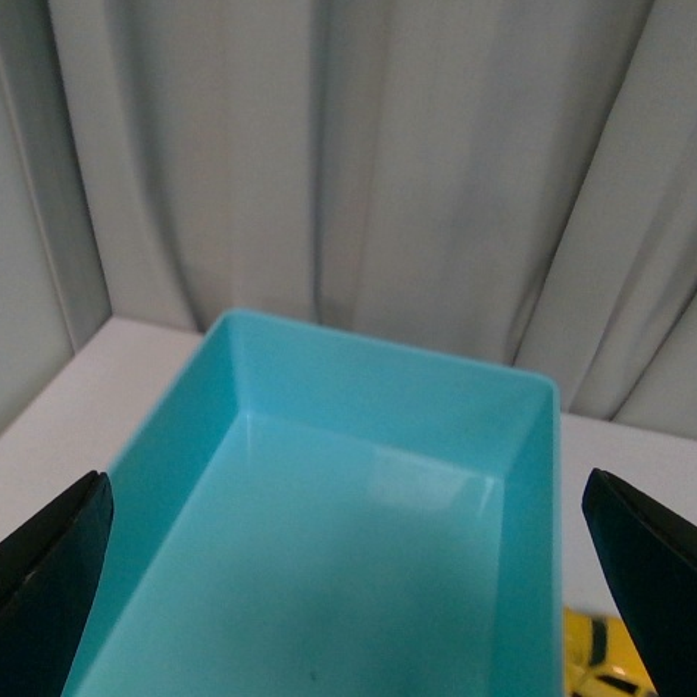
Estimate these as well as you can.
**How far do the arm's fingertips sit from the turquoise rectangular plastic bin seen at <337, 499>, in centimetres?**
33.6

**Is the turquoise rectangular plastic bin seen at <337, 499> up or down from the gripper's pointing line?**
down

